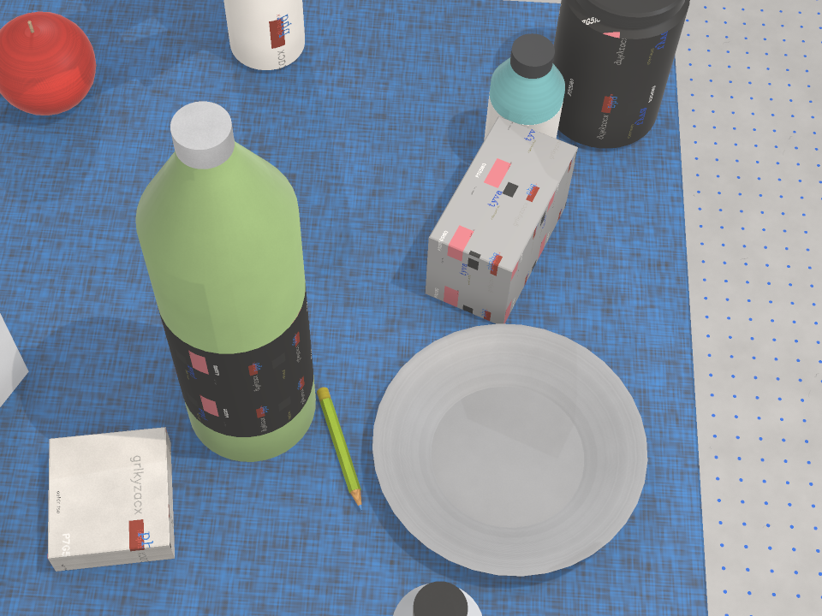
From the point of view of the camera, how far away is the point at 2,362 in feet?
2.938

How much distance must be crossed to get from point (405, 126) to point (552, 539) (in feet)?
1.173

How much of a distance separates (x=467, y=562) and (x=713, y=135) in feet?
4.204

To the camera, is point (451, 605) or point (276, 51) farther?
point (276, 51)

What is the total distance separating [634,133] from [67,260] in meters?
0.438

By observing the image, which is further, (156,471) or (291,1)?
(291,1)

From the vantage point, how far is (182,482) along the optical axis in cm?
89.6

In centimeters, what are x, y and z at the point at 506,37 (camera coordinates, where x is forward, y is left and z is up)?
(109.9, -7.8, 22.2)

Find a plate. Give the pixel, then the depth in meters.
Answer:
(509, 449), 0.909 meters

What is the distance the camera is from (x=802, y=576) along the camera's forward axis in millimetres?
1649

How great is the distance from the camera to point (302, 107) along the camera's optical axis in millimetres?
1058

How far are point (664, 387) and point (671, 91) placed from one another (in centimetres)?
26.8

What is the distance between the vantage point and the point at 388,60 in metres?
1.084

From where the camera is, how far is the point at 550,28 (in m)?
1.104

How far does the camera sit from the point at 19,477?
896 mm

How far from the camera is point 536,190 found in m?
0.929

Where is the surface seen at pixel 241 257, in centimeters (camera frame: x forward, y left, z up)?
(69.9, 8.9, 2.6)

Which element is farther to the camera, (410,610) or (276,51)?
(276,51)
